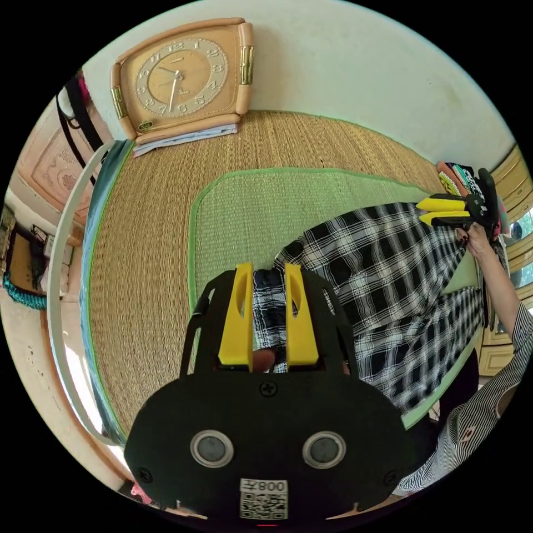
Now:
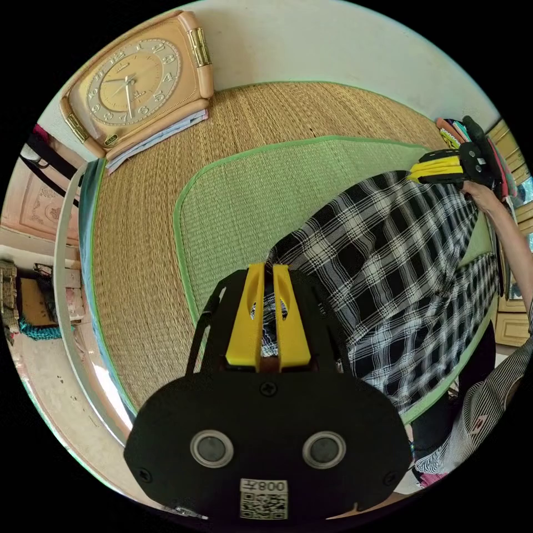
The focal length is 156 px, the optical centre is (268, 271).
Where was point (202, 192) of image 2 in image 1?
[222, 194]
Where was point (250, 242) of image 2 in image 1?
[256, 243]
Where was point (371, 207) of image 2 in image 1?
[361, 231]
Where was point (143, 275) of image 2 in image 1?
[149, 254]
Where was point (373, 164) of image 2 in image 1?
[369, 197]
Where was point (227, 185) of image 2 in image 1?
[244, 193]
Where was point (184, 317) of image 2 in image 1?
[180, 301]
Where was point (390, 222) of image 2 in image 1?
[378, 248]
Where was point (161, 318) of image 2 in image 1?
[157, 299]
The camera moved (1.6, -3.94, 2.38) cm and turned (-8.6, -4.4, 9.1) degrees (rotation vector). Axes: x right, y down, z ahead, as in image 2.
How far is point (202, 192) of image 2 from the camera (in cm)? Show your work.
Match in image 1: (222, 194)
Lens distortion: too large to triangulate
Depth by eye ≈ 22.9 cm
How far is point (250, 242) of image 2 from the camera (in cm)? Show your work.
Match in image 1: (256, 243)
Lens distortion: small
Corrected for the turn = (256, 243) rotated by (8.6, 4.4, -9.1) degrees = (261, 220)
Shift in y = 220 − 242 = -22 px
Pixels from centre = 220 − 271 = -51 px
Depth = (focal length × move down − pixels from centre × move ahead) / shift = (156 × (-3.94) − (-51) × 2.38) / (-22) = (-614.64 − (-121.38)) / (-22) = -493.26 / (-22) = 22.4 cm
